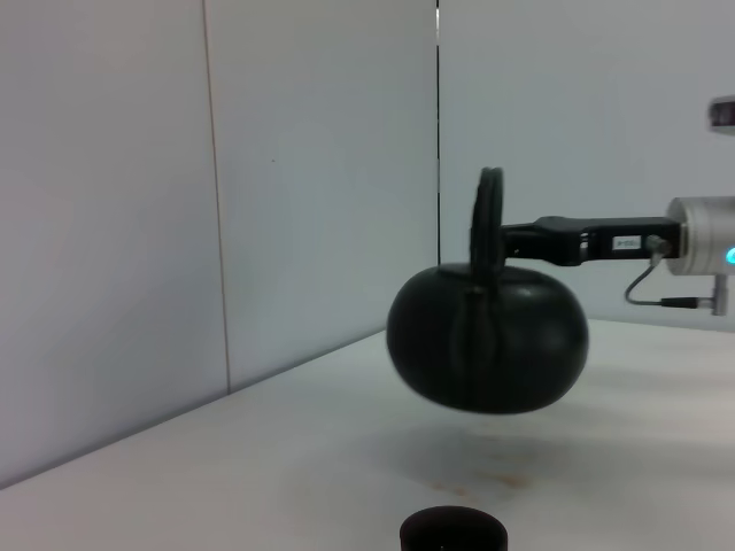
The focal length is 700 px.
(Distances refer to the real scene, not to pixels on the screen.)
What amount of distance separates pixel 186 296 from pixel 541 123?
0.503 meters

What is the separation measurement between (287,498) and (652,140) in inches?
23.79

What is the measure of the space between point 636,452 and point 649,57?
1.632 ft

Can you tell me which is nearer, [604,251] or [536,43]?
[604,251]

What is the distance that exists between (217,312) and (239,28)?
0.843ft

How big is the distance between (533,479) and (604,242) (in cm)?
15.8

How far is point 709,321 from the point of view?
2.659 feet

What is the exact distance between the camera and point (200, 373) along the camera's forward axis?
2.057 feet

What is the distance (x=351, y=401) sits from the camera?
24.20 inches

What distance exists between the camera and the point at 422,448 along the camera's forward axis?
510 mm

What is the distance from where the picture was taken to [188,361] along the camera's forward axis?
614 mm

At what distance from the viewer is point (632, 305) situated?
856 millimetres

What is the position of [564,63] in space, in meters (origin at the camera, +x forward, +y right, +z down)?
(0.843, 0.245, -0.257)

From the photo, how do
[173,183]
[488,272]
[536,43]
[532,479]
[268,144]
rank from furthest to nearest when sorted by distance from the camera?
[536,43]
[268,144]
[173,183]
[532,479]
[488,272]

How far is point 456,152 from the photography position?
0.934 m

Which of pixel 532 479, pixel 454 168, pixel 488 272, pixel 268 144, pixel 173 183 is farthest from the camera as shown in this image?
pixel 454 168

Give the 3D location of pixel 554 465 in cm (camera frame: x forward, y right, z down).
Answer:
(47.4, 13.1, 12.6)

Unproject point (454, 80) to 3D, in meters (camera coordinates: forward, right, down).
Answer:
(0.921, 0.124, -0.259)

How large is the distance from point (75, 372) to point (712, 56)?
0.708m

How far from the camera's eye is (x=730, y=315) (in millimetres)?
797

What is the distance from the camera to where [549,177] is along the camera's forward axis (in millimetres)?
877

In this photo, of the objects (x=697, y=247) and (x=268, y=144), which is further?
(x=268, y=144)
